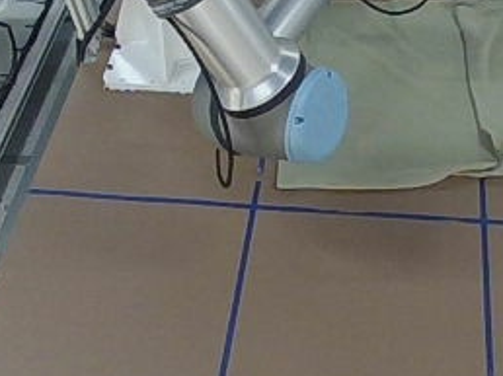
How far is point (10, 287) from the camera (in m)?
1.154
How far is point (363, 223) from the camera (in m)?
1.234
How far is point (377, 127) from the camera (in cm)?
136.1
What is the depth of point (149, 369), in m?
1.080
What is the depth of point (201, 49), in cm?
77.6
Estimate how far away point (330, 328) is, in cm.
111.7
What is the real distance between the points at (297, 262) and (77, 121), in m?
0.531
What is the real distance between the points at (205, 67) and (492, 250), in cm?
61.9
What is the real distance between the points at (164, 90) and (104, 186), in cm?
24.1
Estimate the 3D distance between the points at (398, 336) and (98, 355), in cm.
45.8
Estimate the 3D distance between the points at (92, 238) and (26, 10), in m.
1.841
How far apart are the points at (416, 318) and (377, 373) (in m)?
0.112
